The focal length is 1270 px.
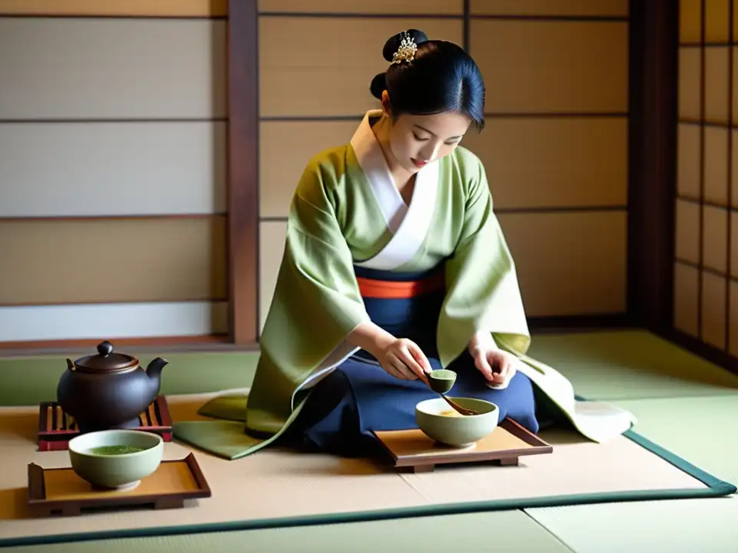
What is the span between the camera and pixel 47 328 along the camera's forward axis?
534cm

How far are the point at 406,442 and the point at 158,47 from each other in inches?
95.5

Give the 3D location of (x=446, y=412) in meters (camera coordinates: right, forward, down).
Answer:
(0.22, 3.58, 0.38)

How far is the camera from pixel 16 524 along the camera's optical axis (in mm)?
3028

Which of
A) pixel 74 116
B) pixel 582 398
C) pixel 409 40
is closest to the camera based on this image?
pixel 409 40

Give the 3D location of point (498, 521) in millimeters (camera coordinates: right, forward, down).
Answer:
(315, 3083, 595)

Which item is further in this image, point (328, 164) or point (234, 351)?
point (234, 351)

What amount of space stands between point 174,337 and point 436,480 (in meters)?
2.29

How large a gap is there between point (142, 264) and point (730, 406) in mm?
2487

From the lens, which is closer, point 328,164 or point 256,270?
point 328,164

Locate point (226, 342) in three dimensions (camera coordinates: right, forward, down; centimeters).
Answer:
(-61, 538, 28)

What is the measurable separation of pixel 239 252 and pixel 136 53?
3.03ft

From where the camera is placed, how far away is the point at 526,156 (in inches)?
225

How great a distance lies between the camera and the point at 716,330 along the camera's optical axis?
5209 mm

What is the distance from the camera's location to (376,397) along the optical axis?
3662 mm

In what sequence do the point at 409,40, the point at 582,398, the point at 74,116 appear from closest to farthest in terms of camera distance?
the point at 409,40 → the point at 582,398 → the point at 74,116

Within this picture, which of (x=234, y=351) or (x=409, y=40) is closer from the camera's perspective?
(x=409, y=40)

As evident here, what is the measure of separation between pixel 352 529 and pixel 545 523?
1.53 ft

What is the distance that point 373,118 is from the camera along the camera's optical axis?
389 centimetres

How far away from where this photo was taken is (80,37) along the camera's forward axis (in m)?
5.20

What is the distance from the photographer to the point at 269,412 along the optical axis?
3.82 meters

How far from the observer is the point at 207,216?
5401 mm

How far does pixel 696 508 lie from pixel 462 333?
89 cm
